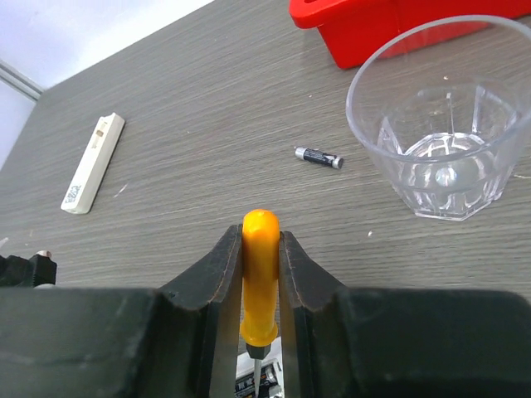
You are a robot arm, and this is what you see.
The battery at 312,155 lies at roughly 0.265 m from the camera.
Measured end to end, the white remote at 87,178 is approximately 0.149 m.
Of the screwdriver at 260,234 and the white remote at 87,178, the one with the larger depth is the white remote.
